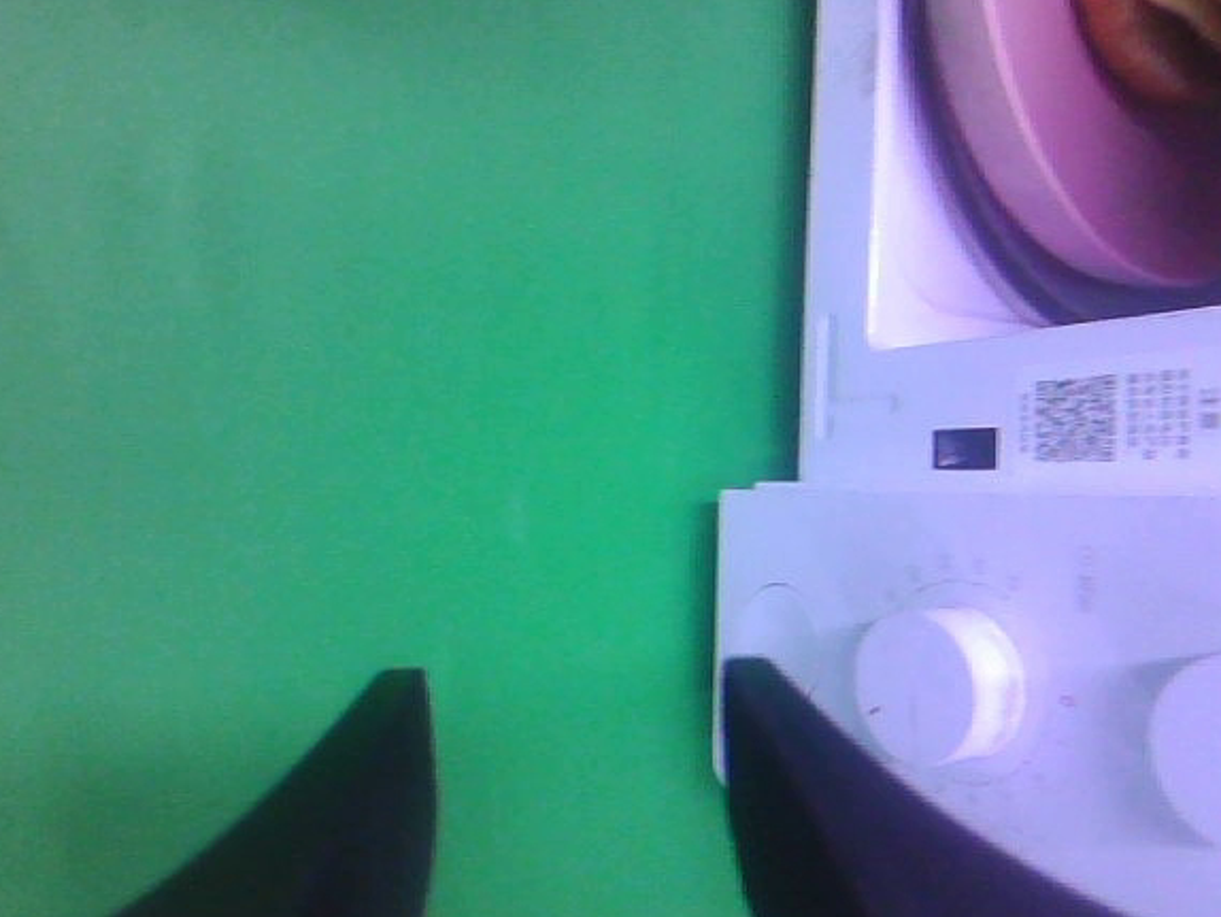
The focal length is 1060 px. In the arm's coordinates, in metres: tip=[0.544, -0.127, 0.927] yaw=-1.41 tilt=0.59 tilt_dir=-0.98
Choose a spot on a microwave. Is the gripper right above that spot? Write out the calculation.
Microwave: at (992, 590)
Spot straight below the gripper: (183, 506)
Offset right in the image ≈ 0.158 m
Offset up in the image ≈ -0.015 m
Image right, in the arm's axes = (cos(yaw), sin(yaw)) = (cos(-1.41), sin(-1.41)) = (0.160, -0.987)
Image up, in the arm's axes = (-sin(yaw), cos(yaw)) = (0.987, 0.160)
Move = offset right * image right + offset up * image up = 0.158 * (0.160, -0.987) + (-0.015) * (0.987, 0.160) = (0.010, -0.158) m
New position = tip + move = (0.544, -0.127) + (0.010, -0.158) = (0.554, -0.285) m
Length of the move = sqrt(0.010^2 + (-0.158)^2) = 0.158 m
Lined up (within 0.02 m)? 0.158 >= 0.02, so no
